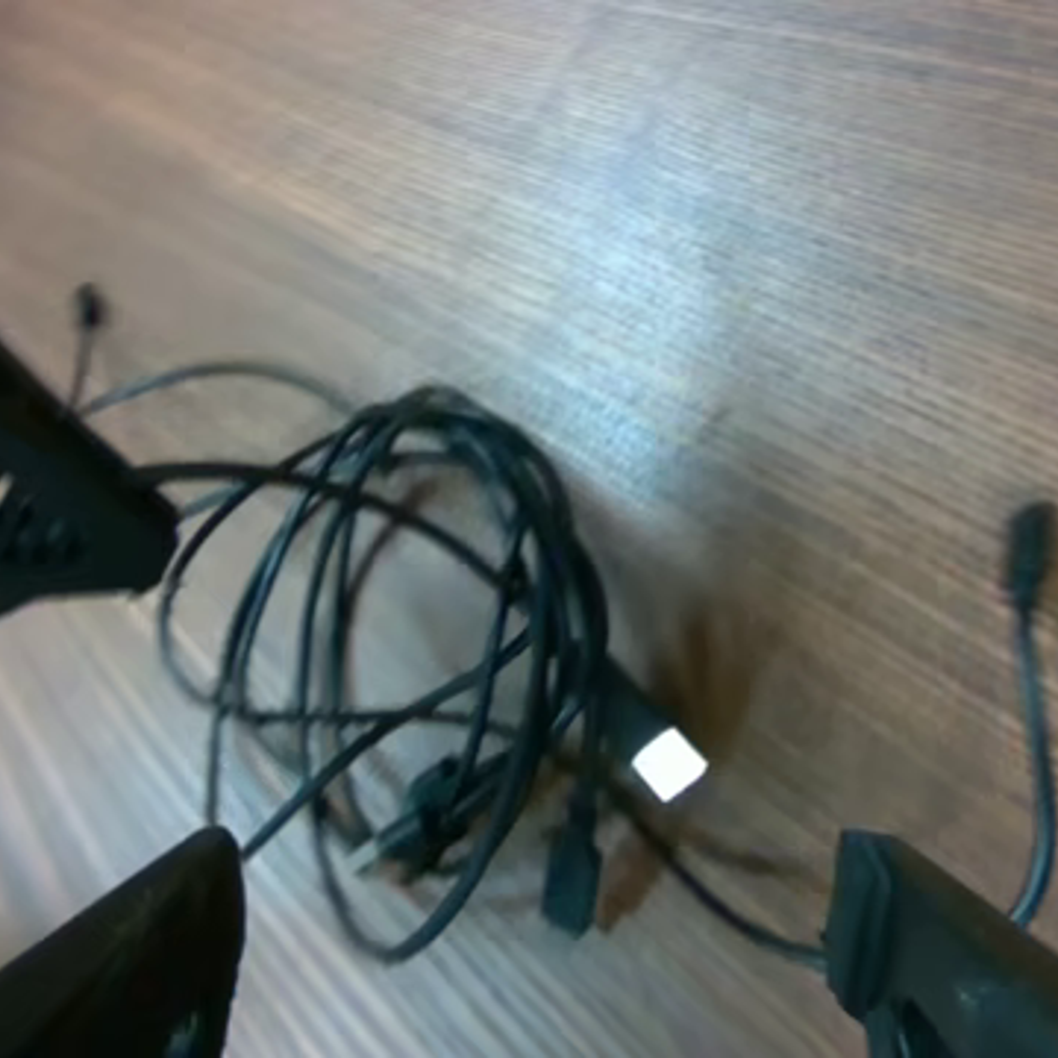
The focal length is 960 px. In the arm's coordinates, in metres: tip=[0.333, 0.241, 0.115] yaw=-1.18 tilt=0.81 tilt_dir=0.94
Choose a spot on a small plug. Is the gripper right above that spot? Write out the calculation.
Small plug: at (1035, 524)
Spot straight below the gripper: (836, 814)
Gap right in the image ≈ 0.045 m
Gap up in the image ≈ 0.058 m
Image right, in the arm's axes = (cos(yaw), sin(yaw)) = (cos(-1.18), sin(-1.18)) = (0.381, -0.925)
Image up, in the arm's axes = (-sin(yaw), cos(yaw)) = (0.925, 0.381)
Move = gap right × image right + gap up × image up = 0.045 × (0.381, -0.925) + 0.058 × (0.925, 0.381) = (0.071, -0.020) m
Goal = tip + move = (0.333, 0.241) + (0.071, -0.020) = (0.404, 0.221) m
Distance to move = √(0.071² + (-0.020)²) = 0.074 m
Lined up (within 0.02 m)? 0.074 ≥ 0.02, so no
